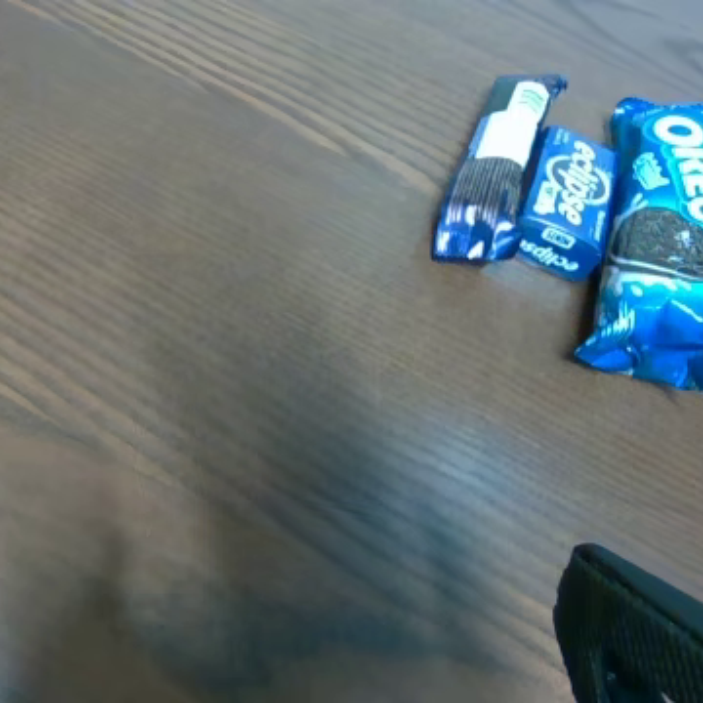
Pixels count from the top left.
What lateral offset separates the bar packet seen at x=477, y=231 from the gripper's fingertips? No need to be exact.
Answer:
9 cm to the right
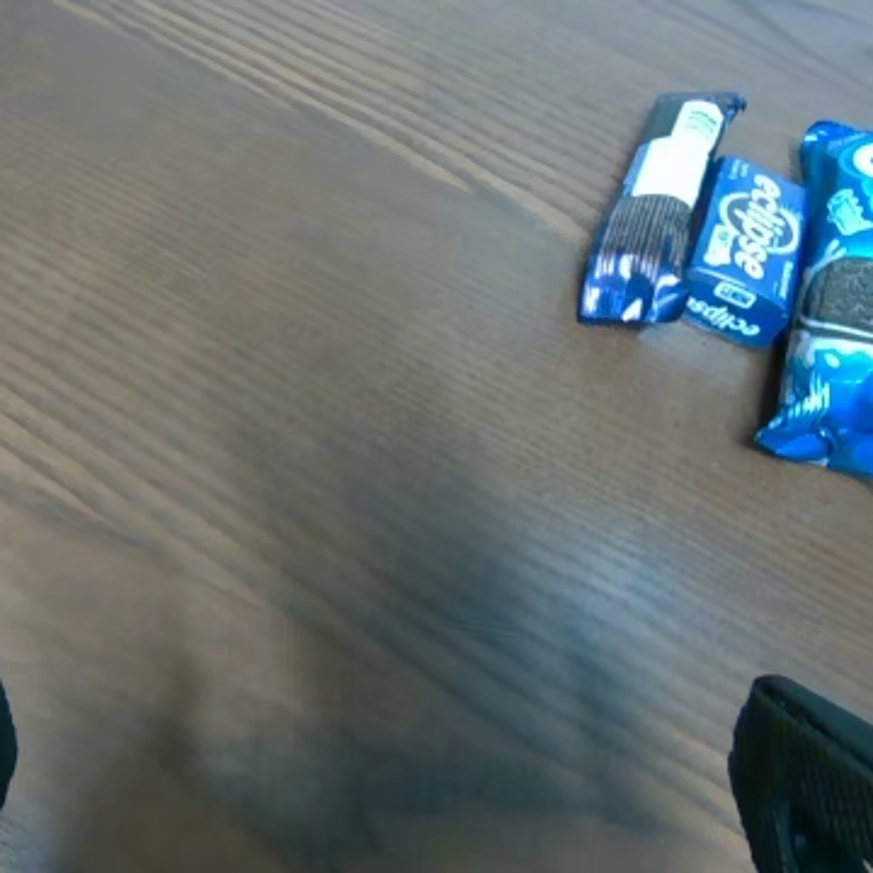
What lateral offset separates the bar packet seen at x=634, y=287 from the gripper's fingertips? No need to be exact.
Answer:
9 cm to the right
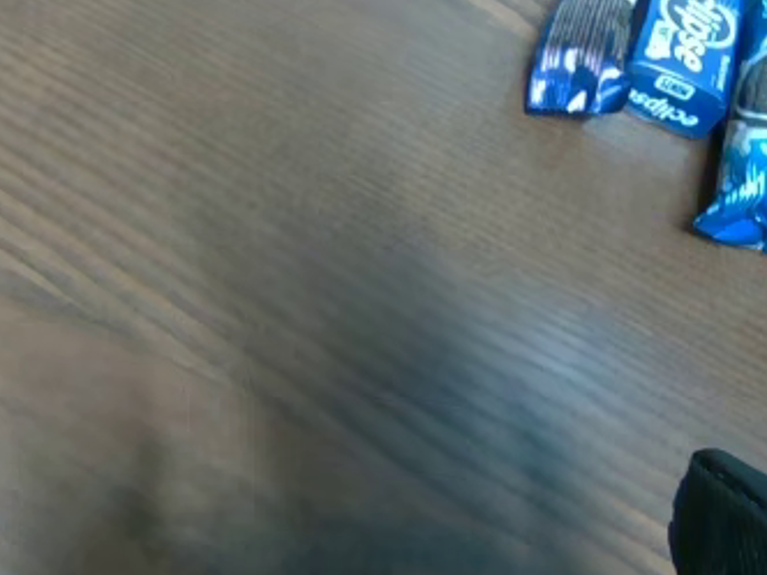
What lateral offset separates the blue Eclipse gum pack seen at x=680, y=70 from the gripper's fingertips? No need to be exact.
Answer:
13 cm to the right
